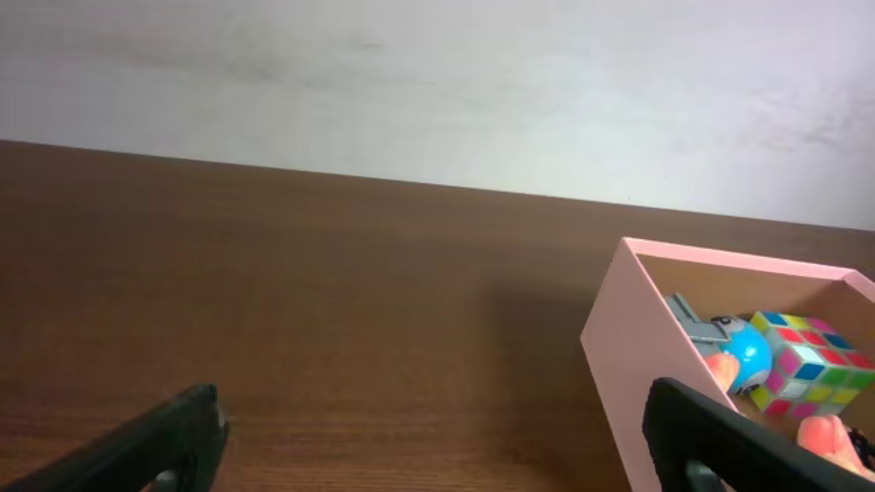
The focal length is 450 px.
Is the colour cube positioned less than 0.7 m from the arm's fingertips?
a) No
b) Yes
b
